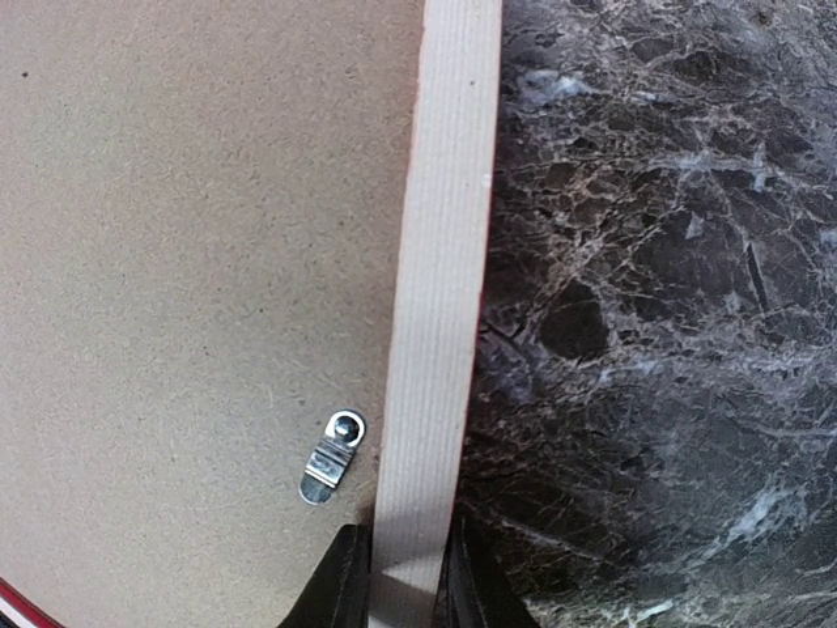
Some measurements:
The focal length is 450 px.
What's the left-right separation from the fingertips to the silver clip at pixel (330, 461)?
0.019 metres left.
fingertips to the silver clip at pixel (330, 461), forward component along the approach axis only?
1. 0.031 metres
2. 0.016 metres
2. 0.016 metres
